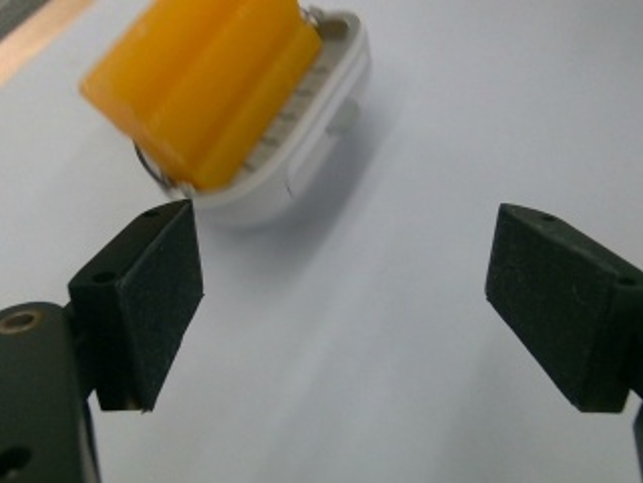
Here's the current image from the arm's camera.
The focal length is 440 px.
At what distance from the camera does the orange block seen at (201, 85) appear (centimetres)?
From the viewpoint of this photo, the orange block seen at (201, 85) is 18.6 centimetres away.
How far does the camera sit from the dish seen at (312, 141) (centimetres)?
From the lens, the dish seen at (312, 141) is about 20.2 centimetres away.
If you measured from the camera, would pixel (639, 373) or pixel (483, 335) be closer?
When pixel (639, 373) and pixel (483, 335) are compared by distance to the camera, the closer is pixel (639, 373).
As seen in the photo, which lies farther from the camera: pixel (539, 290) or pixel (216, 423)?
Of the two, pixel (539, 290) and pixel (216, 423), the farther is pixel (216, 423).
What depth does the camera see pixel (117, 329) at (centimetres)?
The distance from the camera to pixel (117, 329) is 7.4 centimetres.
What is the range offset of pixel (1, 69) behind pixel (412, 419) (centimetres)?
From the viewpoint, pixel (1, 69) is farther than pixel (412, 419) by approximately 13.8 centimetres.
